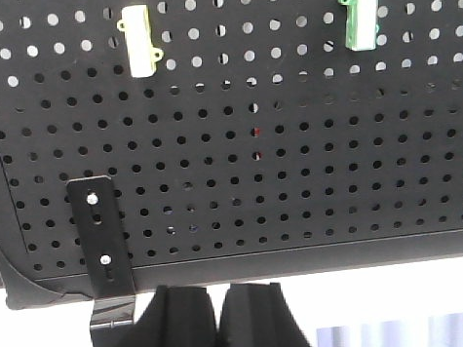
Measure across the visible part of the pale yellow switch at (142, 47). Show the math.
Actual size ≈ 3.8 cm
Endpoints: (130, 6), (150, 75)
Apparent size = √((150 − 130)² + (75 − 6)²) = 72 px
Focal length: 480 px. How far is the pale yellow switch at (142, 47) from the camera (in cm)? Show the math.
Distance from the camera = focal length × actual size ÷ apparent size = 480 × 3.8 ÷ 72 = 25.3 cm
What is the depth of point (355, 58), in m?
0.291
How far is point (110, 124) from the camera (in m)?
0.299
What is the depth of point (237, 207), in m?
0.325
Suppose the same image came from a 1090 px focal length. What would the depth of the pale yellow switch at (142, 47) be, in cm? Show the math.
Distance from the camera = focal length × actual size ÷ apparent size = 1090 × 3.8 ÷ 72 = 57.5 cm
